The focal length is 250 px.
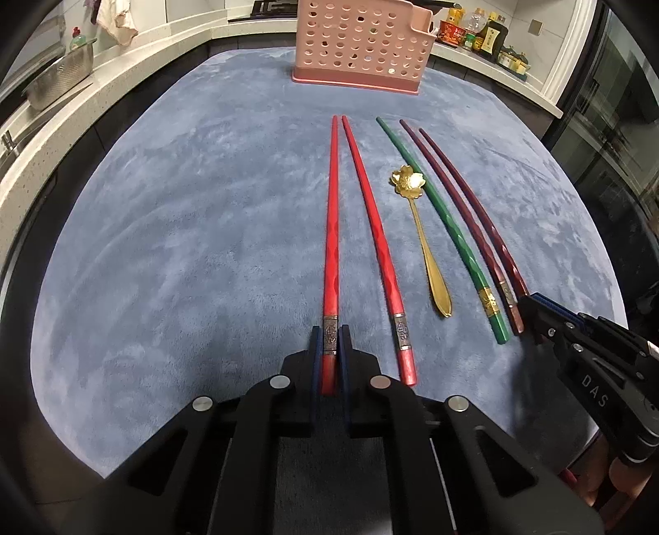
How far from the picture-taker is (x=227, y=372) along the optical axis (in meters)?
0.112

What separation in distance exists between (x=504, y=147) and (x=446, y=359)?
12.31 inches

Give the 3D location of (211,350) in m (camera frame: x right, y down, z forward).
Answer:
(-0.061, 0.043, 0.116)

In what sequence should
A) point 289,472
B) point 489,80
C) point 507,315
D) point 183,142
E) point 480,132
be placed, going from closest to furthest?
point 289,472 → point 507,315 → point 183,142 → point 480,132 → point 489,80

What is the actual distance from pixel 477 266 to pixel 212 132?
25.5cm

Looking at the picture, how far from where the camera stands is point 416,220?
17.1cm

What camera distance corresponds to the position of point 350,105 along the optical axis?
0.807ft

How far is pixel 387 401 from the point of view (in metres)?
0.067

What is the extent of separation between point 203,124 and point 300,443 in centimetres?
28.3

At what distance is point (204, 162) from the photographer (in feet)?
0.586

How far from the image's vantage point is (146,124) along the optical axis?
0.690ft

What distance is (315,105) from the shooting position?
0.781 feet

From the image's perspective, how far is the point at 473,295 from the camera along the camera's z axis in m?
0.147

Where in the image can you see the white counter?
(49, 164)

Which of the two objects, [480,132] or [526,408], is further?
[480,132]

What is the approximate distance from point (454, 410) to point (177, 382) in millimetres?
126

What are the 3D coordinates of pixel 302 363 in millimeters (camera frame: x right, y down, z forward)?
(-10, 36, 90)

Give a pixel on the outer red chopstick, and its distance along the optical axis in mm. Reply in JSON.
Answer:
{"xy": [331, 230], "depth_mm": 158}

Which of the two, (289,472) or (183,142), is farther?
(183,142)
